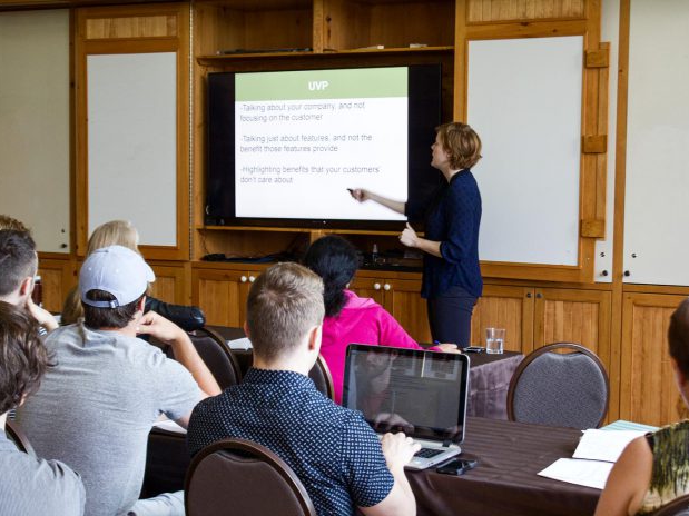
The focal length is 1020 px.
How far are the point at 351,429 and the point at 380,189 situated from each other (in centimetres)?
391

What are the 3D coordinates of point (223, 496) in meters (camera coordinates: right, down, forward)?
(-0.24, 0.47, 2.00)

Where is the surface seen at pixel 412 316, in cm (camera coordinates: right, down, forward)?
(38, 32, 564)

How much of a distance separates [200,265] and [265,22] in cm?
161

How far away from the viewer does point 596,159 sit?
510 centimetres

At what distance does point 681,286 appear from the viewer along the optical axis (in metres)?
5.03

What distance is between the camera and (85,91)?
626cm

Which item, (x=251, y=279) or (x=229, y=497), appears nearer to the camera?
(x=229, y=497)

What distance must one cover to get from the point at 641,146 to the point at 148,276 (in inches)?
125

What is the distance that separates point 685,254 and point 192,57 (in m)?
3.00

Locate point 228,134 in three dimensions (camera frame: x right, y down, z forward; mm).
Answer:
(-696, -747, 6122)

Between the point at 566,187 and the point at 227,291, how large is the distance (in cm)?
212

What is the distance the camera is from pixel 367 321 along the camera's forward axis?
3.44 m

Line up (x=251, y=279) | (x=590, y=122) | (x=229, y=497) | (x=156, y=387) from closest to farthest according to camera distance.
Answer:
1. (x=229, y=497)
2. (x=156, y=387)
3. (x=590, y=122)
4. (x=251, y=279)

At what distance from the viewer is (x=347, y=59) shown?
5868mm

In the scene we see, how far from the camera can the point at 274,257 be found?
20.1 feet

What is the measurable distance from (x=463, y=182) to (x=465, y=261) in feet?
1.27

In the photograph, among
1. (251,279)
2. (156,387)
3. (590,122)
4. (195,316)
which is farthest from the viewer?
(251,279)

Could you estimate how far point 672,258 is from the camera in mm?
5048

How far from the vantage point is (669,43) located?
5.00 m

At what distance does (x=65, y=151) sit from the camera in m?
6.38

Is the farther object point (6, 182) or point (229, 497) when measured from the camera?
point (6, 182)

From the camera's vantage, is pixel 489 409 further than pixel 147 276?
Yes
